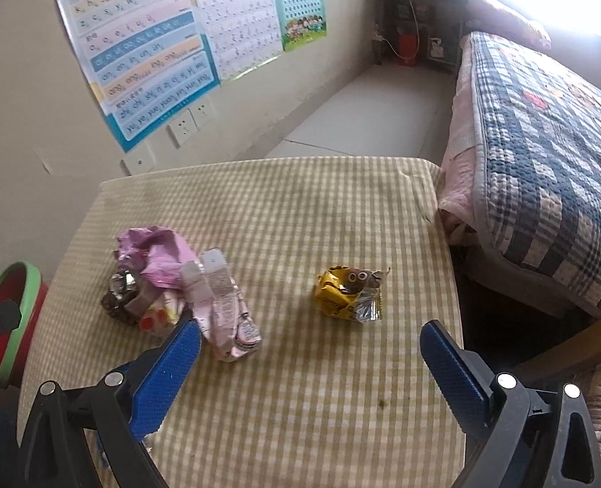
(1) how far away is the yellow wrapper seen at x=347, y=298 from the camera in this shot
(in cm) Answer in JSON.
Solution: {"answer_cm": 19.9}
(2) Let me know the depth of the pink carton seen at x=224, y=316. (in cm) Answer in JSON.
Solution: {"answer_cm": 21.6}
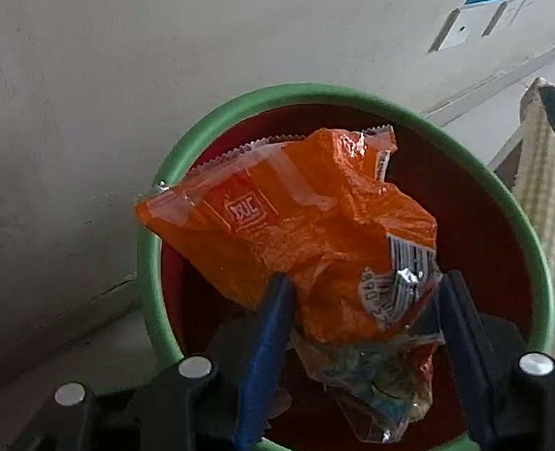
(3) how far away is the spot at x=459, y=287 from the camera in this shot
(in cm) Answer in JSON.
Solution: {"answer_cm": 10.1}
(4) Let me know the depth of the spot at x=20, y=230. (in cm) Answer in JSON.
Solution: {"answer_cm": 36.9}
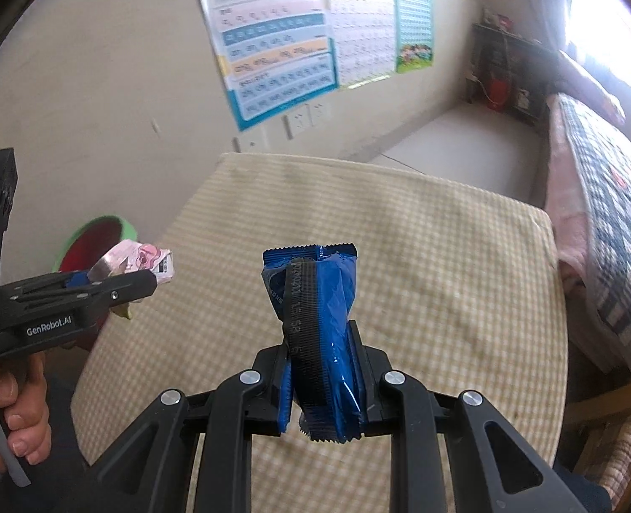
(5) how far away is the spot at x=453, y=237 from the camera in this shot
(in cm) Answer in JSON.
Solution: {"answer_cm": 26.4}
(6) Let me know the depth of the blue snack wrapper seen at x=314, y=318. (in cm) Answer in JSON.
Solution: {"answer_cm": 9.5}
